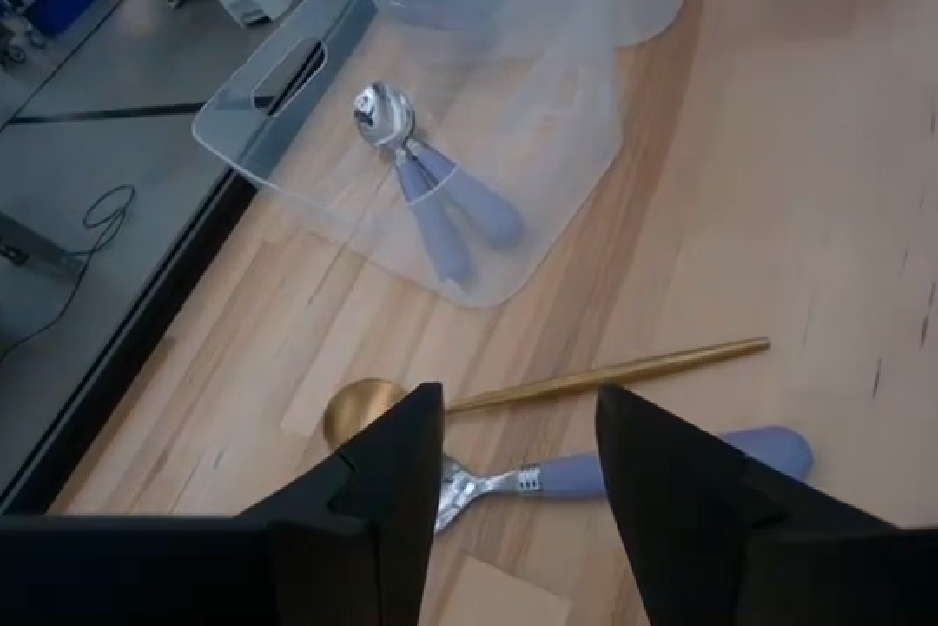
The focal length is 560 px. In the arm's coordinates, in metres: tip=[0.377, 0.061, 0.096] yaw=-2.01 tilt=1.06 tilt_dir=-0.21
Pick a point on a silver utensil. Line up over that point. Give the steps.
Silver utensil: pixel (565, 479)
Where the gripper would land: (627, 554)
Gap right in the picture: about -0.016 m
Gap up in the picture: about 0.025 m
Picture right, in the arm's axes = (cos(yaw), sin(yaw)) = (cos(-2.01), sin(-2.01)) = (-0.425, -0.905)
Picture up, in the arm's axes = (-sin(yaw), cos(yaw)) = (0.905, -0.425)
Move = gap right * picture right + gap up * picture up = -0.016 * (-0.425, -0.905) + 0.025 * (0.905, -0.425) = (0.029, 0.004) m
Target = tip + move = (0.377, 0.061) + (0.029, 0.004) = (0.406, 0.065) m
Distance to move = sqrt(0.029^2 + 0.004^2) = 0.029 m
Lined up to begin with (within 0.02 m)? 0.029 >= 0.02, so no
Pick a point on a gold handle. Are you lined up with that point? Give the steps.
Gold handle: pixel (657, 366)
Where the gripper would land: (627, 554)
Gap right in the picture: about 0.023 m
Gap up in the picture: about 0.063 m
Picture right, in the arm's axes = (cos(yaw), sin(yaw)) = (cos(-2.01), sin(-2.01)) = (-0.425, -0.905)
Picture up, in the arm's axes = (-sin(yaw), cos(yaw)) = (0.905, -0.425)
Move = gap right * picture right + gap up * picture up = 0.023 * (-0.425, -0.905) + 0.063 * (0.905, -0.425) = (0.047, -0.048) m
Target = tip + move = (0.377, 0.061) + (0.047, -0.048) = (0.424, 0.013) m
Distance to move = sqrt(0.047^2 + (-0.048)^2) = 0.067 m
Lined up (within 0.02 m)? 0.067 >= 0.02, so no
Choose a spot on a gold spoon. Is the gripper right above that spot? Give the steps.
Gold spoon: pixel (367, 397)
Where the gripper would land: (627, 554)
Gap right in the picture: about -0.095 m
Gap up in the picture: about 0.068 m
Picture right, in the arm's axes = (cos(yaw), sin(yaw)) = (cos(-2.01), sin(-2.01)) = (-0.425, -0.905)
Picture up, in the arm's axes = (-sin(yaw), cos(yaw)) = (0.905, -0.425)
Move = gap right * picture right + gap up * picture up = -0.095 * (-0.425, -0.905) + 0.068 * (0.905, -0.425) = (0.102, 0.057) m
Target = tip + move = (0.377, 0.061) + (0.102, 0.057) = (0.479, 0.118) m
Distance to move = sqrt(0.102^2 + 0.057^2) = 0.117 m
Lined up (within 0.02 m)? 0.117 >= 0.02, so no
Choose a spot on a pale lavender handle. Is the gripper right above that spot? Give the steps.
Pale lavender handle: pixel (495, 216)
Where the gripper would land: (627, 554)
Gap right in the picture: about -0.036 m
Gap up in the picture: about 0.159 m
Picture right, in the arm's axes = (cos(yaw), sin(yaw)) = (cos(-2.01), sin(-2.01)) = (-0.425, -0.905)
Picture up, in the arm's axes = (-sin(yaw), cos(yaw)) = (0.905, -0.425)
Move = gap right * picture right + gap up * picture up = -0.036 * (-0.425, -0.905) + 0.159 * (0.905, -0.425) = (0.159, -0.035) m
Target = tip + move = (0.377, 0.061) + (0.159, -0.035) = (0.536, 0.026) m
Distance to move = sqrt(0.159^2 + (-0.035)^2) = 0.163 m
Lined up (within 0.02 m)? 0.163 >= 0.02, so no
